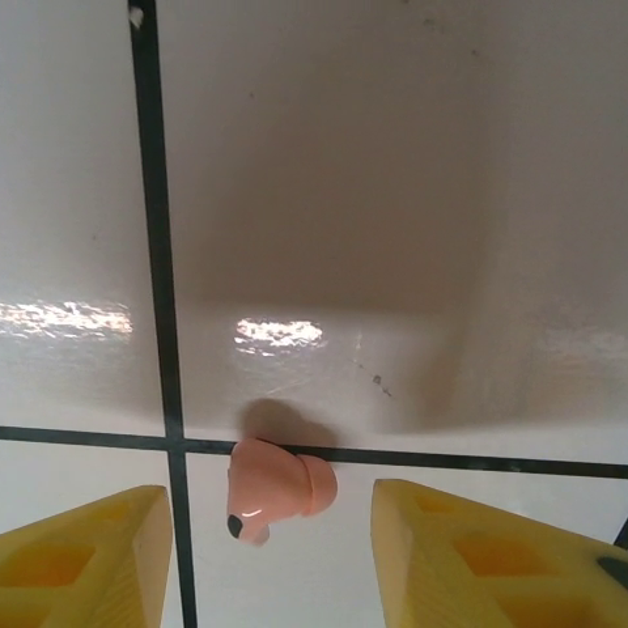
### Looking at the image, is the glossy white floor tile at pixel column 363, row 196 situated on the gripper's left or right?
Right, as far as I can tell.

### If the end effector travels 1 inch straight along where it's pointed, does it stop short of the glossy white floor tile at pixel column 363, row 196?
no

